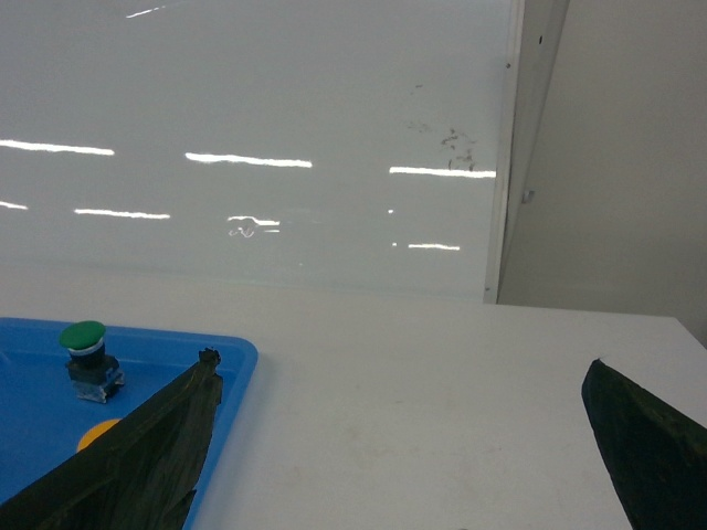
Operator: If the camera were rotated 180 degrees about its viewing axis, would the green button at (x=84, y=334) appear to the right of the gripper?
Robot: Yes
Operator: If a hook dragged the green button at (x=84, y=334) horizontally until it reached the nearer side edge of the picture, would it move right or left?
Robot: Left
